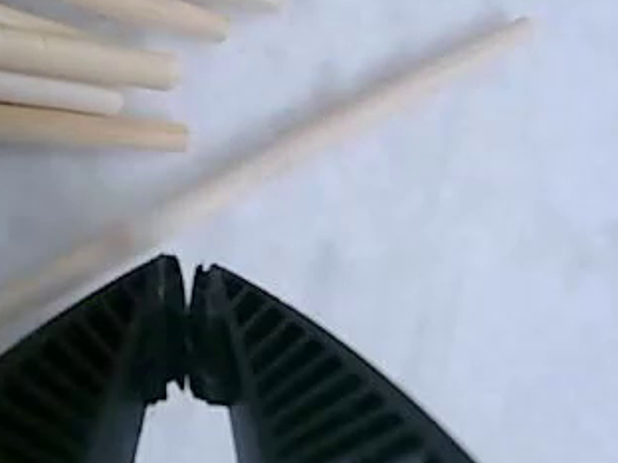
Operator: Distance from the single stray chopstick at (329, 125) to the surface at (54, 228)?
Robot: 0.060 m
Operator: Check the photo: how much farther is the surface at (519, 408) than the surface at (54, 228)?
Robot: 0.045 m
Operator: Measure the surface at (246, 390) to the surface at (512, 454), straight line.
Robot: 0.115 m
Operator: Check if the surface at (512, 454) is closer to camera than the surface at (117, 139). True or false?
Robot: false
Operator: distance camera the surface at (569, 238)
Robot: 0.214 m
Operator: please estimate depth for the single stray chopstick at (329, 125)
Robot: 0.187 m
